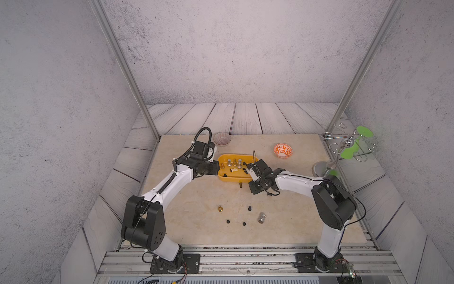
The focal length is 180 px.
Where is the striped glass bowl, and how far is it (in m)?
(221, 138), 1.185 m
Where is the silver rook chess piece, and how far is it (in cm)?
(262, 216), 86.7 cm
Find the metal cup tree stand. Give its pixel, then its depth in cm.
(354, 144), 80.7 cm
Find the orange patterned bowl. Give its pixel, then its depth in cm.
(283, 150), 112.5 cm
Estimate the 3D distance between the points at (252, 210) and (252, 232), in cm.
10.2
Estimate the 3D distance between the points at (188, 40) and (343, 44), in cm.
72.6
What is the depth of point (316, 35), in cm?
81.1
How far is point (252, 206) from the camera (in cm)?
91.2
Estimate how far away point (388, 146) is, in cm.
77.9
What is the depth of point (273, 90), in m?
1.017
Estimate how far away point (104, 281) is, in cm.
71.0
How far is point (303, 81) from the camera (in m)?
0.981
